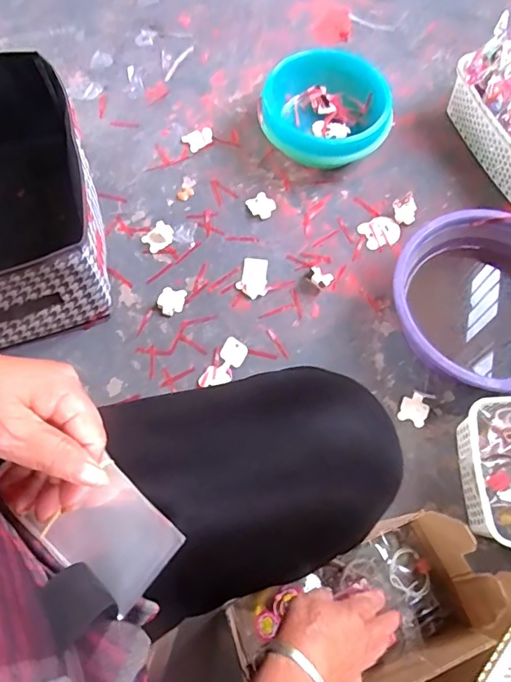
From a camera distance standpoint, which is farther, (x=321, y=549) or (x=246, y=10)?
(x=246, y=10)

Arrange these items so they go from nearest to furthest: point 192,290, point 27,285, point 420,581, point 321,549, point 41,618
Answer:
1. point 41,618
2. point 321,549
3. point 420,581
4. point 27,285
5. point 192,290

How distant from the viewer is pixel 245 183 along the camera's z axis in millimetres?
934

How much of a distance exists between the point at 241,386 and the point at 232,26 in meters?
1.010

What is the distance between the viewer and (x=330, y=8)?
1.096 meters

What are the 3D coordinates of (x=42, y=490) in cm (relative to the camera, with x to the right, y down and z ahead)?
(-12.7, 8.9, 29.8)

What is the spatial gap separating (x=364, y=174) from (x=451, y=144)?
18.3cm

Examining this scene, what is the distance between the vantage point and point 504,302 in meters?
0.806

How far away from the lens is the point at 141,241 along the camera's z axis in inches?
34.80

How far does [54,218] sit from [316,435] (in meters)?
0.643

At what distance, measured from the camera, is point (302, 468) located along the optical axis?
323 millimetres

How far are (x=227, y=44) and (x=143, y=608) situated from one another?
108.0 centimetres

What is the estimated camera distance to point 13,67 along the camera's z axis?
812mm

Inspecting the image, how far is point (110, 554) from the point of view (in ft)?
1.021

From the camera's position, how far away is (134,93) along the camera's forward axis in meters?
1.003

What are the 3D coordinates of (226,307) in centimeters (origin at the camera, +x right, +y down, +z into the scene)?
(-4.9, -5.7, 84.4)

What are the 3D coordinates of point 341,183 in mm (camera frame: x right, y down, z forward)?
(162, -294, 936)

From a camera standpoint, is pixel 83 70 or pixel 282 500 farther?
pixel 83 70

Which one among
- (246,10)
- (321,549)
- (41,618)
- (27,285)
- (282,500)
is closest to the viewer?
(41,618)

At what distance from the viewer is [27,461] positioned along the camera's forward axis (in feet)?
0.874

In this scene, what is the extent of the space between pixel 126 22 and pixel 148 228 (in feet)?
1.733

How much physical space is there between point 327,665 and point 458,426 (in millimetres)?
474

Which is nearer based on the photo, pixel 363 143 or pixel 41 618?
pixel 41 618
